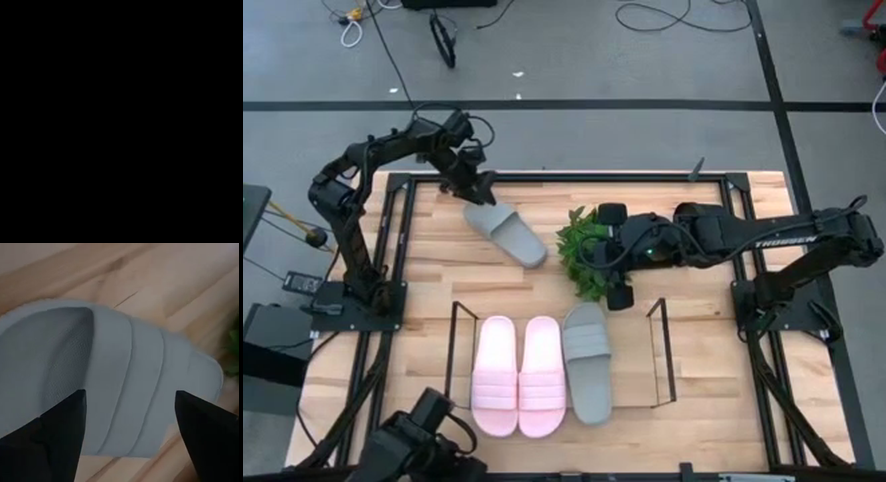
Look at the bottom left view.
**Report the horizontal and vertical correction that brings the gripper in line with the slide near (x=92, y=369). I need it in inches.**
0.8 to the left, 0.6 up

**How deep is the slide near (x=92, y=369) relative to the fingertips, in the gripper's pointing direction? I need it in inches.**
0.4

